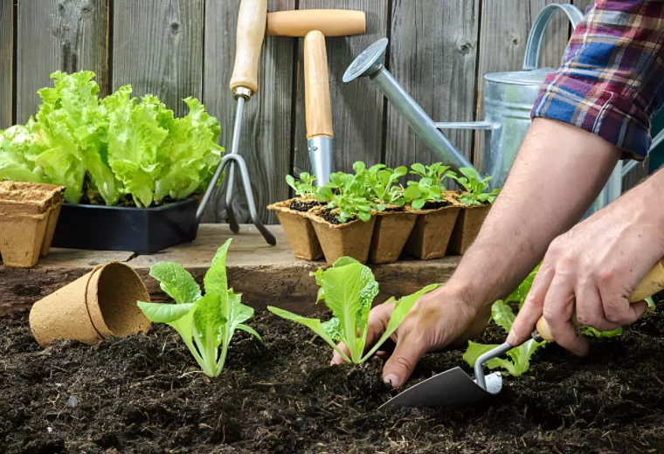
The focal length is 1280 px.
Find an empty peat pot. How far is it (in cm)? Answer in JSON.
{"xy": [93, 307], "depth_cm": 129.1}
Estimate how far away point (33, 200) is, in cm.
140.0
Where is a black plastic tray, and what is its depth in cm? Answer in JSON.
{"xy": [126, 227], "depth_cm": 148.5}
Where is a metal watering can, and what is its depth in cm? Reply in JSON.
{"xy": [498, 108], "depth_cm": 156.2}
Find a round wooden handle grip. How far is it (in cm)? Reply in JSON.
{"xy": [316, 86], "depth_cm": 159.0}
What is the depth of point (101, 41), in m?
1.695
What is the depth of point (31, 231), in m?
1.402
